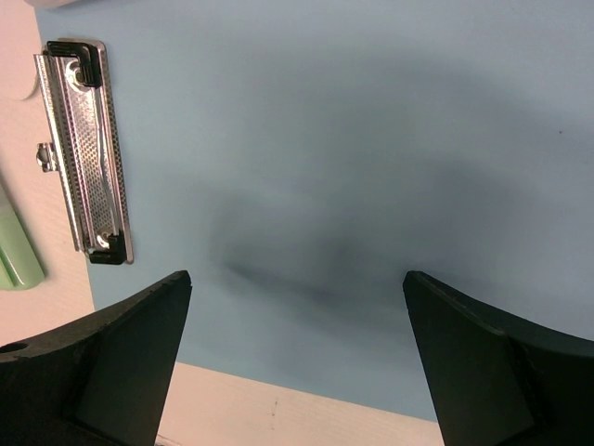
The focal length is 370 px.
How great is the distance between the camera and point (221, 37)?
13.2 centimetres

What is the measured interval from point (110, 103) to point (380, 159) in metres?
0.112

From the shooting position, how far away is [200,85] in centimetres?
14.0

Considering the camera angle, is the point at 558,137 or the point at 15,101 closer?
the point at 558,137

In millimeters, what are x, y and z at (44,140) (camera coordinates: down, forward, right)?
(-39, 166, -119)

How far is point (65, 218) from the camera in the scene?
181mm

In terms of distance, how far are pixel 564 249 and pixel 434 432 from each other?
111 millimetres

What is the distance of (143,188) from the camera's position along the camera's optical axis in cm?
16.3

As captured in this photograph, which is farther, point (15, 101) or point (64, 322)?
point (64, 322)

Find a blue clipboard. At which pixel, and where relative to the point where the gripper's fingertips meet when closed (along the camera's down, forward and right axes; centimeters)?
[325, 139], offset (-5.6, -1.1, 1.1)

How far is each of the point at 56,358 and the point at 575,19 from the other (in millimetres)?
160

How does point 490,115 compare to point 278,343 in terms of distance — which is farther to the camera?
point 278,343

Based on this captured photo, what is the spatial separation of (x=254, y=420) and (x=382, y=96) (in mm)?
183

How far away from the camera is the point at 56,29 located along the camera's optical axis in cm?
14.4

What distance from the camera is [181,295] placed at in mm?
140

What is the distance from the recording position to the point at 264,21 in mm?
127

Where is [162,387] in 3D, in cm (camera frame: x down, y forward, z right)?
(5.4, 12.0, -4.6)

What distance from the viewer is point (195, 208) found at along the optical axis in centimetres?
16.1
